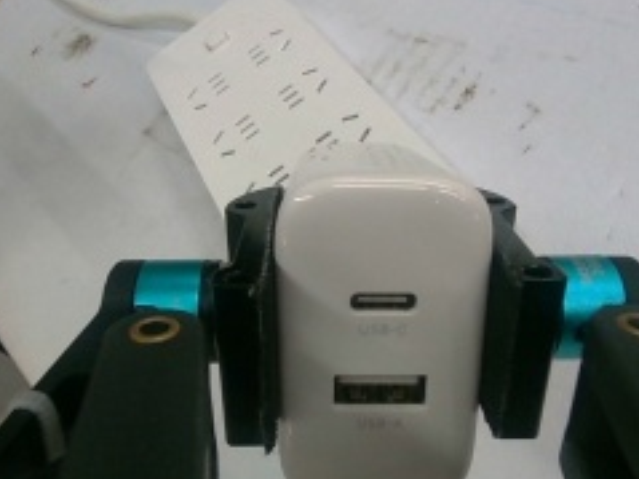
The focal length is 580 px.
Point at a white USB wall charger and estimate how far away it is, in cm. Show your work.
Position in the image: (380, 335)
Opposite edges: (279, 322), (482, 322)
Span in the image = 482 - 279 = 203 px
Physical span ≈ 3.1 cm
Distance from the camera = focal length * physical span / span in the image = 580 * 3.1 / 203 = 8.9 cm
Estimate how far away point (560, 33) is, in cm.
26.7
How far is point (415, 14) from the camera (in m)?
0.312
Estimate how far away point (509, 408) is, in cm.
8.8
